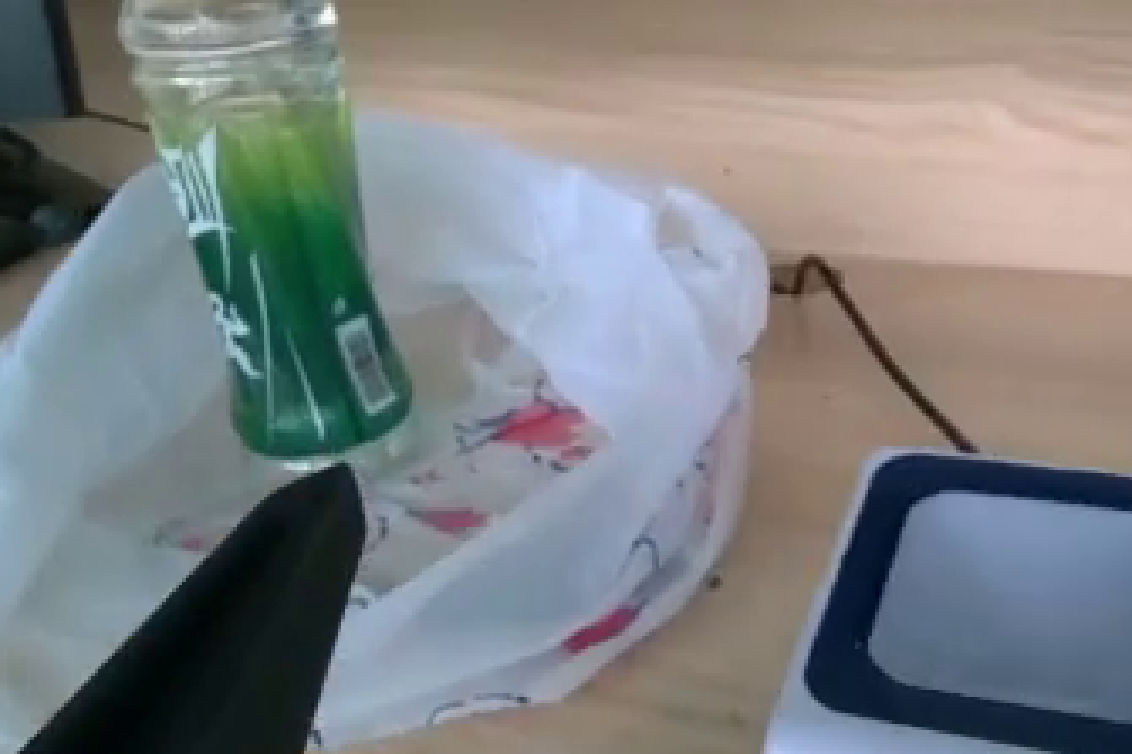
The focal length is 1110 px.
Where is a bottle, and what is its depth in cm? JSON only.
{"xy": [231, 32], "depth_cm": 35.1}
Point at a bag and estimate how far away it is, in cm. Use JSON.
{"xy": [569, 275], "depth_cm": 49.2}
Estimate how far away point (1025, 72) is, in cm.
55.1
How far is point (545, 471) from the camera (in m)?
0.444
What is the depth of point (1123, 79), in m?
0.538
